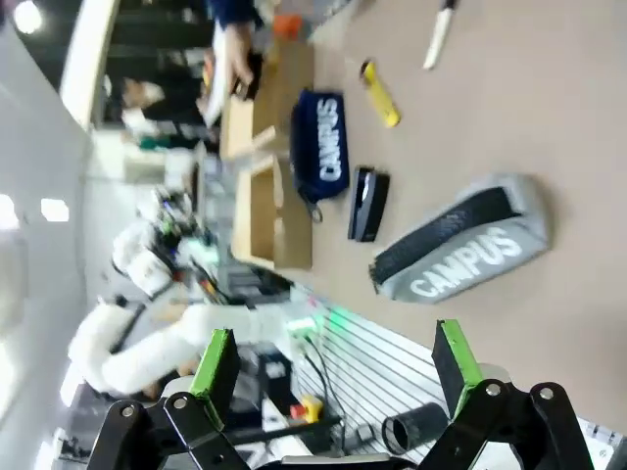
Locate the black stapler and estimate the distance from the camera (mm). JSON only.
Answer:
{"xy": [367, 203], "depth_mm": 521}

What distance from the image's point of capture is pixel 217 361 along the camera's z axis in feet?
0.388

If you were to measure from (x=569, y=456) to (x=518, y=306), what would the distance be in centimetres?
31.2

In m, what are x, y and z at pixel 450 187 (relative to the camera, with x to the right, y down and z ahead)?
(0.167, -0.067, 0.411)

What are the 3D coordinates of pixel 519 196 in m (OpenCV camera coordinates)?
(0.173, -0.038, 0.263)

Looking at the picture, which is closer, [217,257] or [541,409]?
[541,409]

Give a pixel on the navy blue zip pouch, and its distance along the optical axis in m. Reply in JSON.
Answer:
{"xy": [322, 142], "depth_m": 0.620}

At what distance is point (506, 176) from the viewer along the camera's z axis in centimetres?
27.2

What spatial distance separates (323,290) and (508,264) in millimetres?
438

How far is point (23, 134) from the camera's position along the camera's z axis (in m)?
2.476

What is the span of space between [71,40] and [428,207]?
5549 millimetres

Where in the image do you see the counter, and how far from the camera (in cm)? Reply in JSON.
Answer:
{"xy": [558, 117], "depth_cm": 27.7}

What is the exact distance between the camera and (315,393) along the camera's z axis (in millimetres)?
1043

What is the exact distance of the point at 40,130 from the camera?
9.572 feet

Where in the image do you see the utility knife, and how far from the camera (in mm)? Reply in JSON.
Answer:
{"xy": [381, 93], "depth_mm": 511}

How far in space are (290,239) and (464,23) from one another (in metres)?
0.517

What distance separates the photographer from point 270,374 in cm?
235.3

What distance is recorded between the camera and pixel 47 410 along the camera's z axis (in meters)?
2.714

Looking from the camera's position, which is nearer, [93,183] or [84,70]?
[84,70]

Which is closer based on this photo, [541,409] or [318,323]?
[541,409]

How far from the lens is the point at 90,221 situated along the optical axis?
497.8 centimetres

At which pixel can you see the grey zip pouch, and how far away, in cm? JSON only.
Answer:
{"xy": [460, 240], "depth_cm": 31.7}
